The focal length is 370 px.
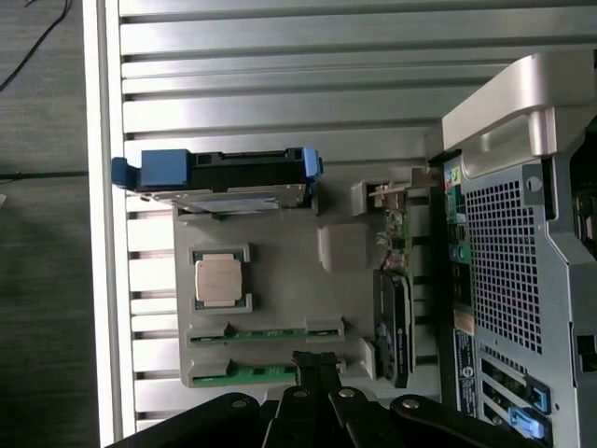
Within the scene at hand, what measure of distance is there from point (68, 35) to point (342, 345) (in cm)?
144.5

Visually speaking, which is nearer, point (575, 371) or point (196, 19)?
point (575, 371)

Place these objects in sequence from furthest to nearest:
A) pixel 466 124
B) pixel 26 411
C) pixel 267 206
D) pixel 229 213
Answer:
pixel 26 411, pixel 229 213, pixel 267 206, pixel 466 124

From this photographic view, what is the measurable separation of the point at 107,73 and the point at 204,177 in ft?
0.81

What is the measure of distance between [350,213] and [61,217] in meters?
1.20

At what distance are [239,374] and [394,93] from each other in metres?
0.32

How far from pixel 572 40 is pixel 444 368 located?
14.15 inches

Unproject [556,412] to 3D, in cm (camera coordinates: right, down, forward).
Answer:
(15.2, 10.8, 21.4)

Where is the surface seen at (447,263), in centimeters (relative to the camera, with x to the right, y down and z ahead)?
(14.4, 3.4, 35.3)

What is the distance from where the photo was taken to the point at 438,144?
1.070ft

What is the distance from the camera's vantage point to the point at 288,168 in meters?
0.21

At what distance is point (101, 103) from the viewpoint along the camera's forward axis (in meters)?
0.37

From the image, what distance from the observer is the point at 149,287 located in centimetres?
36.4

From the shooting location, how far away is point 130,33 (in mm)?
374

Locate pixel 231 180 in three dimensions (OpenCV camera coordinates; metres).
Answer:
(-0.038, -0.028, 0.213)

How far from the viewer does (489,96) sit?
24.1cm

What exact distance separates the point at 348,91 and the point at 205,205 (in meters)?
0.20

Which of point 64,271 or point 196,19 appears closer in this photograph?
point 196,19

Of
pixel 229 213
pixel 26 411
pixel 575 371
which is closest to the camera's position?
pixel 575 371

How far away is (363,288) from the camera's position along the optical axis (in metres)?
0.36

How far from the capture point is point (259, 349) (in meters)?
0.36

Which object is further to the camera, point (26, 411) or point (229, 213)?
point (26, 411)

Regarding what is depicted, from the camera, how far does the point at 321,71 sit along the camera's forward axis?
374 mm
